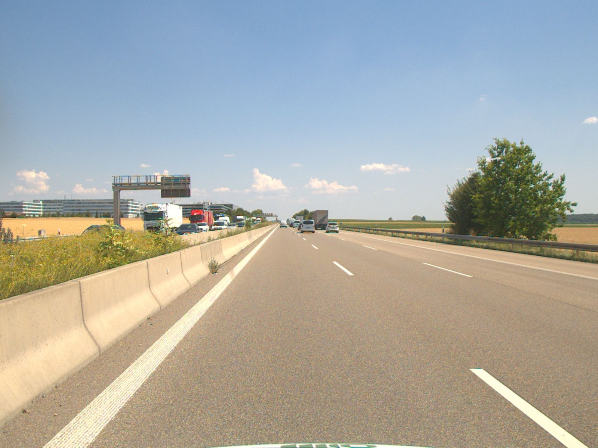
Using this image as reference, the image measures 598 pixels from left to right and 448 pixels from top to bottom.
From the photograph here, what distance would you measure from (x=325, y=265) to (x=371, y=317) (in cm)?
1168

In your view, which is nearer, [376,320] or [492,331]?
[492,331]

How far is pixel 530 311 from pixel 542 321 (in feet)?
3.63

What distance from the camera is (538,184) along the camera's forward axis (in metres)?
45.0

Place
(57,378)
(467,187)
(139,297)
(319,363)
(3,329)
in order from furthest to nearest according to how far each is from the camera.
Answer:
1. (467,187)
2. (139,297)
3. (319,363)
4. (57,378)
5. (3,329)

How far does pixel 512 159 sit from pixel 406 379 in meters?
42.4

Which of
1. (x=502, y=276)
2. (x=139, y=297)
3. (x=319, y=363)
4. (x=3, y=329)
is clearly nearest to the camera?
(x=3, y=329)

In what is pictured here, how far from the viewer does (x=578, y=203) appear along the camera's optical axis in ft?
151

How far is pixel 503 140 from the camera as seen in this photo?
151ft

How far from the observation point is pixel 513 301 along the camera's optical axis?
12254mm

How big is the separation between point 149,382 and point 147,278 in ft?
14.6

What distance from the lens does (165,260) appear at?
11903 mm

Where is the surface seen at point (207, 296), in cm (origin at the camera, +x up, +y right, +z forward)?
(-142, -187, 1233)

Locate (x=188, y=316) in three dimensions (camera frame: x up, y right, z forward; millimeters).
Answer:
(-1430, -1793, 9772)

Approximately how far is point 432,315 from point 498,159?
40.2 metres

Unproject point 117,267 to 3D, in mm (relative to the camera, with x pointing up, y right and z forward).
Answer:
(-615, -2693, 8959)

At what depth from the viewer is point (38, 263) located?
300 inches

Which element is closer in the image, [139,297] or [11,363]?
[11,363]

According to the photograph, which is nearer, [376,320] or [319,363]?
[319,363]

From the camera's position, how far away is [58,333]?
6.02 meters

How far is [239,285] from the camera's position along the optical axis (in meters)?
14.6

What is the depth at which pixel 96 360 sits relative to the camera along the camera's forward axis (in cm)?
653

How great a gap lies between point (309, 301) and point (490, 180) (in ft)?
127
